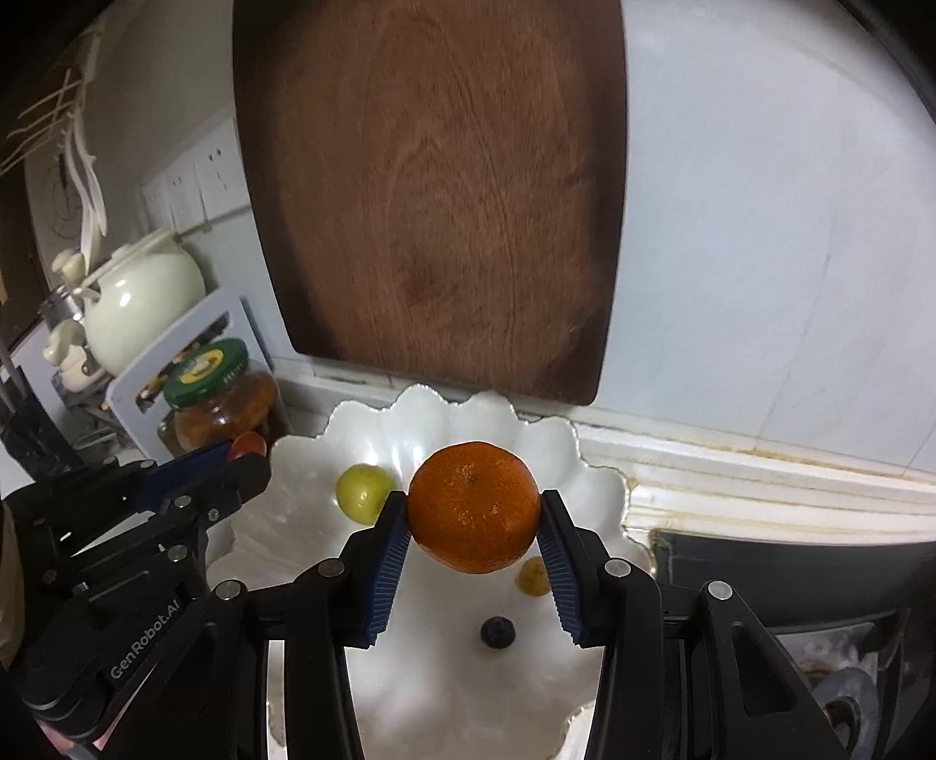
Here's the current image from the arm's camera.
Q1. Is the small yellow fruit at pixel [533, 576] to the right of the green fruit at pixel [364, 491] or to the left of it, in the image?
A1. Right

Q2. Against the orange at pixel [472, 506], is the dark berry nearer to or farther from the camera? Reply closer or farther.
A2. Farther

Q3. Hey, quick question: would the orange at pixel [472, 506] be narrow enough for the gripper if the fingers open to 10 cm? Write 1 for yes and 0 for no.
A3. 1

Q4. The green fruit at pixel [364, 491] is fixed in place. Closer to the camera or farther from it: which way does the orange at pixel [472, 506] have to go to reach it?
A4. Farther

